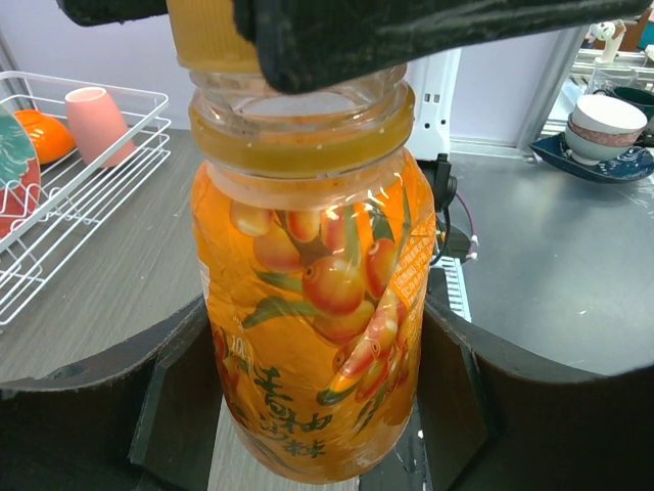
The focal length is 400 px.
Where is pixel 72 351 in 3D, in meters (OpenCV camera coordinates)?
(-0.281, 0.113, 0.436)

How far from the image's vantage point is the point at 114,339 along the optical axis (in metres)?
0.449

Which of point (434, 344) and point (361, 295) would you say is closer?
point (361, 295)

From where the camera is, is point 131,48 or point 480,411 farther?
point 131,48

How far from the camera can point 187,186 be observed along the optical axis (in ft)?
2.129

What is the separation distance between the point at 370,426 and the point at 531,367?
0.050m

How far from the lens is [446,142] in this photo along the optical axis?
0.448 metres

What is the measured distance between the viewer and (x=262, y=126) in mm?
72

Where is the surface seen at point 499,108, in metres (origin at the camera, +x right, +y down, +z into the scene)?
(0.316, -0.256, 0.736)

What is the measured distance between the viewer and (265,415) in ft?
0.331

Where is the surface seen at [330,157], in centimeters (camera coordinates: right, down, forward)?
(0.0, -1.6, 7.2)

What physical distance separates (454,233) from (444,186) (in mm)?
144

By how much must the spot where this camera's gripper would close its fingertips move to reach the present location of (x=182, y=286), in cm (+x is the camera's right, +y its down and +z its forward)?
(-18.1, 3.1, 35.8)

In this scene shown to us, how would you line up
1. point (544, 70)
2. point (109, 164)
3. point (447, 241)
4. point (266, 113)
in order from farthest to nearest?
point (544, 70), point (109, 164), point (447, 241), point (266, 113)

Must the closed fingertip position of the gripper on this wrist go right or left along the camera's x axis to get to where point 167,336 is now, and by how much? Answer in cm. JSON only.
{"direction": "left", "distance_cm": 3.5}

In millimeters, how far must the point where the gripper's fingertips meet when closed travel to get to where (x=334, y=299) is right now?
68

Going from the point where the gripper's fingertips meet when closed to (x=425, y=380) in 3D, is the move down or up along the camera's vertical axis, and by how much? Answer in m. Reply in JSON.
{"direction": "down", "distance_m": 0.021}

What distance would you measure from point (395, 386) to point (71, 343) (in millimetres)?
458

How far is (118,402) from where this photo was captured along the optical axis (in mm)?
65

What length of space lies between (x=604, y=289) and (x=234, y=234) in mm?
601

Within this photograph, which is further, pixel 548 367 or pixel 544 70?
pixel 544 70

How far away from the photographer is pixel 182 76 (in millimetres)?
748

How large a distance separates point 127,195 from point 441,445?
0.633 metres

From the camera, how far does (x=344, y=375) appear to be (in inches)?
3.62

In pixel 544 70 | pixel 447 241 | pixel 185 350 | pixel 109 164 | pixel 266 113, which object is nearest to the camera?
pixel 266 113

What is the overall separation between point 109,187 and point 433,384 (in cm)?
65.1

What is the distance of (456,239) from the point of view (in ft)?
1.921
